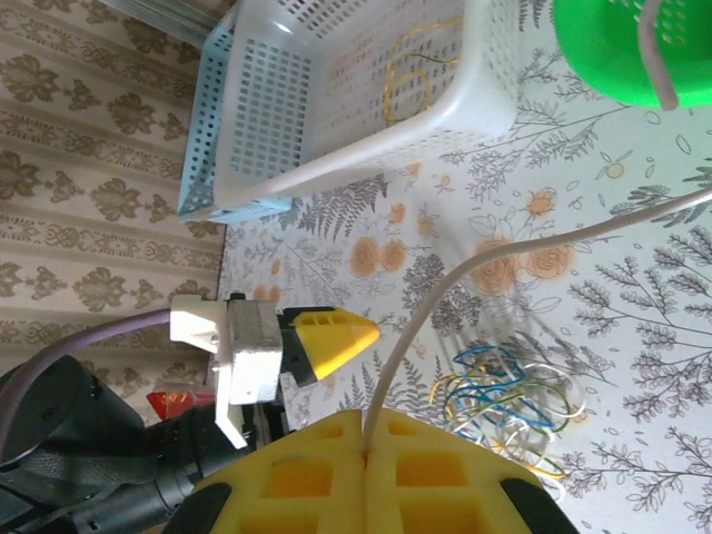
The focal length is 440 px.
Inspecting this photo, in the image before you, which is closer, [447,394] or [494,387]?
[494,387]

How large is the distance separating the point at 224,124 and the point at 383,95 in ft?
0.606

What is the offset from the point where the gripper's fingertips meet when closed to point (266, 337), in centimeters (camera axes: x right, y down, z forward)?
(-4.6, -0.1, 11.7)

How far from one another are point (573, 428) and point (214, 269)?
64.9 cm

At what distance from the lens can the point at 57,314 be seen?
620 mm

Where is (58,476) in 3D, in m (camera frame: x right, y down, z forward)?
(-0.137, 0.096, 0.195)

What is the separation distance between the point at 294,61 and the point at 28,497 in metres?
0.491

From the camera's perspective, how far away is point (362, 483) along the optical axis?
6.5 cm

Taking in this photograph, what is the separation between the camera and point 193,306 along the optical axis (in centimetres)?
22.7

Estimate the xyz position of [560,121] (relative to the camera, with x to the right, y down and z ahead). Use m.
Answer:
(0.135, -0.098, 0.290)

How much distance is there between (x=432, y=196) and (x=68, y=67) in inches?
23.86

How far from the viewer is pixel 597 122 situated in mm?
271

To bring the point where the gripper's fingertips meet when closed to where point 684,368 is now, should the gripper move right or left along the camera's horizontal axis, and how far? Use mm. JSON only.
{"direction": "right", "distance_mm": 165}

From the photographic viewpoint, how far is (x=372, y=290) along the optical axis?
16.23 inches

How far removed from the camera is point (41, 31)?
61.5cm

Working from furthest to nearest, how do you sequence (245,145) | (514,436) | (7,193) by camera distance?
(7,193) → (245,145) → (514,436)

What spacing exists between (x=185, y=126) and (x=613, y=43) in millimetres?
706

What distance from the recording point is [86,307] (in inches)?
25.33

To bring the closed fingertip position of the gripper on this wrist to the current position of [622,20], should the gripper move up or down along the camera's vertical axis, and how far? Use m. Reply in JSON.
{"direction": "up", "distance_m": 0.148}

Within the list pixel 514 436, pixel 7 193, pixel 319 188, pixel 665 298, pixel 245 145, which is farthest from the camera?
pixel 7 193

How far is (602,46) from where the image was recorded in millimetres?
181

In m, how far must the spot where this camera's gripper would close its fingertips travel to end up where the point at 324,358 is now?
0.227

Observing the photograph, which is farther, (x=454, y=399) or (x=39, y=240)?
(x=39, y=240)

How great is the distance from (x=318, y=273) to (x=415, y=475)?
1.373 feet

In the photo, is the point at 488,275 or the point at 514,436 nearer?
the point at 514,436

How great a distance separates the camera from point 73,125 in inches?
25.11

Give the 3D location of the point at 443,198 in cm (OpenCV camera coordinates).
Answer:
(7.0, -5.7, 36.1)
